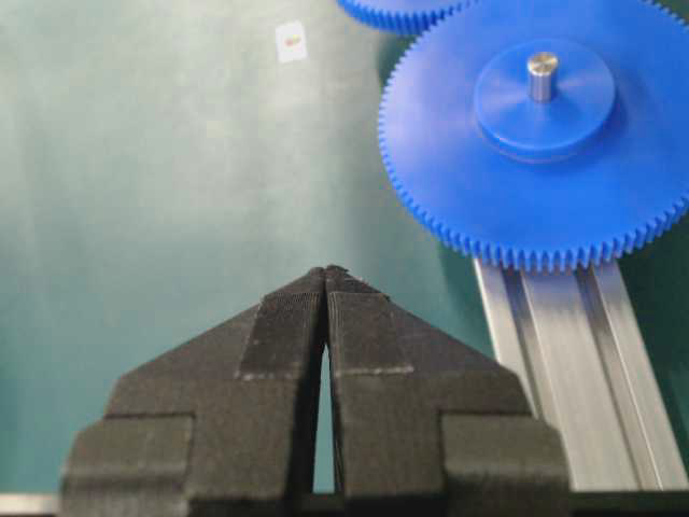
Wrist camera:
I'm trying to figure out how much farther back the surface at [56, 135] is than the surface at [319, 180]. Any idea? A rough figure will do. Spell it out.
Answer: sixty-five millimetres
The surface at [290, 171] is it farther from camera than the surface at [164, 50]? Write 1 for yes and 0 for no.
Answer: 0
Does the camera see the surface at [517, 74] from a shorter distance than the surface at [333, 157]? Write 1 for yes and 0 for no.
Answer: 1
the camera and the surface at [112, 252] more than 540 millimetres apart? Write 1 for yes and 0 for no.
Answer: 0
